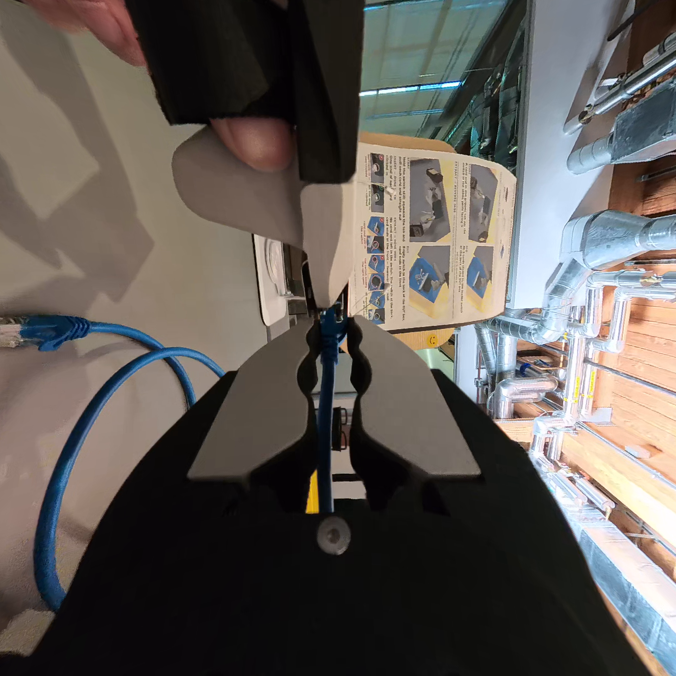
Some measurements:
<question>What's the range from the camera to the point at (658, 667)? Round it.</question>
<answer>Roughly 7 feet</answer>
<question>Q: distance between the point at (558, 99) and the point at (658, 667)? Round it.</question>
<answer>Roughly 15 feet</answer>
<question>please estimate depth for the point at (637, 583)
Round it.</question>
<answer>Roughly 6 feet</answer>
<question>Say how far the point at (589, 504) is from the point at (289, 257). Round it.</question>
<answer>Roughly 12 feet</answer>
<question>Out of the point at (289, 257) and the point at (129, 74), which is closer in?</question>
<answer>The point at (129, 74)</answer>
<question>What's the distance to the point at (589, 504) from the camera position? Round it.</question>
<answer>Roughly 8 feet</answer>
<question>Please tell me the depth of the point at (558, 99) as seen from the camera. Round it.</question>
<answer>Roughly 8 feet</answer>
